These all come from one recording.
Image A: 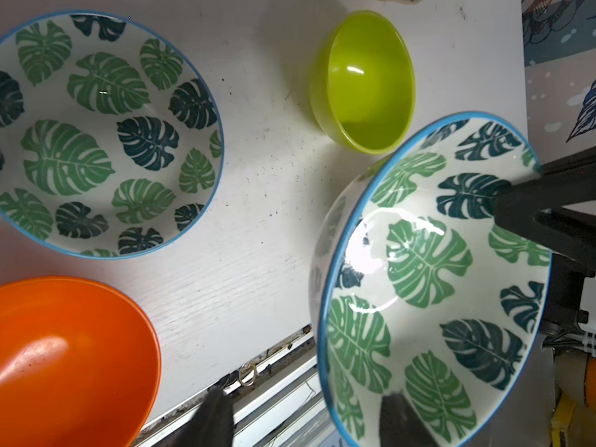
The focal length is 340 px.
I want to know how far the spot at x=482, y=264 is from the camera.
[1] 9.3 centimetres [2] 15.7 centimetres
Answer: [2] 15.7 centimetres
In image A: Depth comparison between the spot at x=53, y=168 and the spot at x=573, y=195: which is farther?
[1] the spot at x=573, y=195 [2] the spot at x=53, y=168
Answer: [2] the spot at x=53, y=168
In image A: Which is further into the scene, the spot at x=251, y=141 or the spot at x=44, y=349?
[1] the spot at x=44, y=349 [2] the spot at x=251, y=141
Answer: [2] the spot at x=251, y=141
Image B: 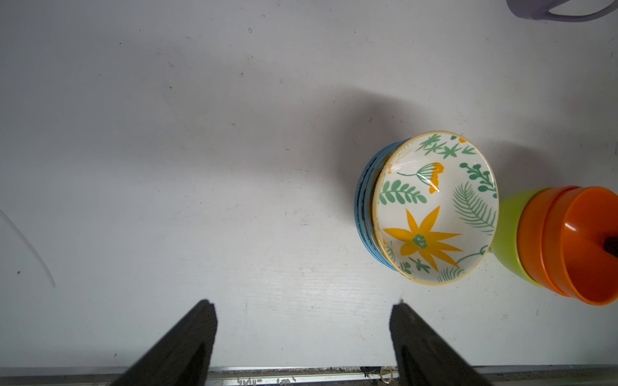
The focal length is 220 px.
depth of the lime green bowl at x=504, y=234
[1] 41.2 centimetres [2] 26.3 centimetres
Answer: [2] 26.3 centimetres
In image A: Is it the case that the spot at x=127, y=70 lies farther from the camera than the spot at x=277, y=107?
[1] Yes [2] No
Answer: [2] No
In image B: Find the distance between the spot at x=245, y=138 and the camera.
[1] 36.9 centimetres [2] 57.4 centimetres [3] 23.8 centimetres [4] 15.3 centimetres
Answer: [3] 23.8 centimetres
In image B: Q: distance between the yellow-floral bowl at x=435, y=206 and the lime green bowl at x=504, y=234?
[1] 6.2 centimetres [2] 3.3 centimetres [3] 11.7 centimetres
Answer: [3] 11.7 centimetres
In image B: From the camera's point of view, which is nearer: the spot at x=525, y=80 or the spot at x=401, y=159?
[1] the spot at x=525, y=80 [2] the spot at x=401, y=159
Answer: [2] the spot at x=401, y=159
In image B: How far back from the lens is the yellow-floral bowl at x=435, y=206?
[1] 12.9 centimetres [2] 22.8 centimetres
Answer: [2] 22.8 centimetres
